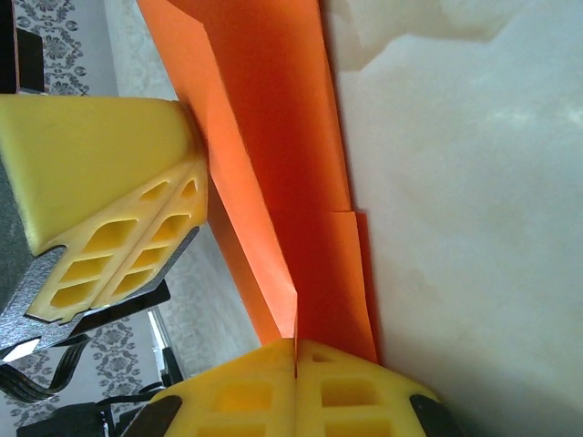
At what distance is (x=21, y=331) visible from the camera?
8.6 cm

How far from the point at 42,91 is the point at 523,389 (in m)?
0.181

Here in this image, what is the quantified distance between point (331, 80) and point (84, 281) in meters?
0.076

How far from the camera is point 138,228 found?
8.7 centimetres

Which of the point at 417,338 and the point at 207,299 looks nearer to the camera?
the point at 417,338

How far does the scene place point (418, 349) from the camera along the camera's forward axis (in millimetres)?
68

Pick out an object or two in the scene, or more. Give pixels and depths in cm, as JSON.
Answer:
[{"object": "creased paper", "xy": [273, 109], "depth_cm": 7.2}]

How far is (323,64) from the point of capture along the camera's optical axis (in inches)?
2.79

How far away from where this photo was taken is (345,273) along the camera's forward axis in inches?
3.02

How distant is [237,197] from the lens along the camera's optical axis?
8.4 centimetres

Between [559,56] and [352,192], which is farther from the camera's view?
[352,192]

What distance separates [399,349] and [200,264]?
0.167 metres

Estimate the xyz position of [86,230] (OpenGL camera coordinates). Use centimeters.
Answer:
(-4.3, -0.2, -7.4)

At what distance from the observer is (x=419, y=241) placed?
6.4 centimetres

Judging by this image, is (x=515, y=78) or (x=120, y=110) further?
(x=120, y=110)

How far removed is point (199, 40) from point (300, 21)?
0.021m

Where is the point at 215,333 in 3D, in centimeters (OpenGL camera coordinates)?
(-4.6, -6.8, -21.8)

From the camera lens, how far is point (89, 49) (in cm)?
50.7
